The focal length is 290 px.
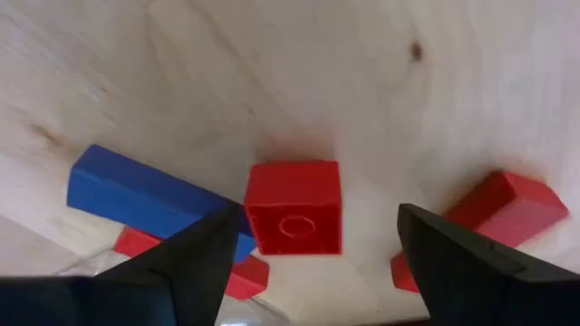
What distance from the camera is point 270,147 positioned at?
108 mm

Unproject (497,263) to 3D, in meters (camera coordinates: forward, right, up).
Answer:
(0.063, 0.044, -0.021)

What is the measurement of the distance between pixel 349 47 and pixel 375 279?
135mm

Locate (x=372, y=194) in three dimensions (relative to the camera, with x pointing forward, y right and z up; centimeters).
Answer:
(12.1, 3.3, -1.2)

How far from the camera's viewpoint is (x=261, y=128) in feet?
0.335

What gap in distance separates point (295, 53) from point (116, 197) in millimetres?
85

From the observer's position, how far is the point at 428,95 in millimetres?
90

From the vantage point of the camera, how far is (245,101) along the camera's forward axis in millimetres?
95

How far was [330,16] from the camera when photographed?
7.6 cm

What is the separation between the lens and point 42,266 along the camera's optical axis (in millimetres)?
186

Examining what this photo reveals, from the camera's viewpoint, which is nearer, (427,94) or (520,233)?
(427,94)

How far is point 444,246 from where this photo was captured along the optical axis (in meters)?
0.079

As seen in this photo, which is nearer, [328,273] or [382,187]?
[382,187]

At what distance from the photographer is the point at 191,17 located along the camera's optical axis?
3.10 inches

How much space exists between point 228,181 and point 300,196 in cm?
3.9

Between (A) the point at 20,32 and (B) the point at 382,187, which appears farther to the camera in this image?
(B) the point at 382,187

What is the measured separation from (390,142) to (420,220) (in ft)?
0.093
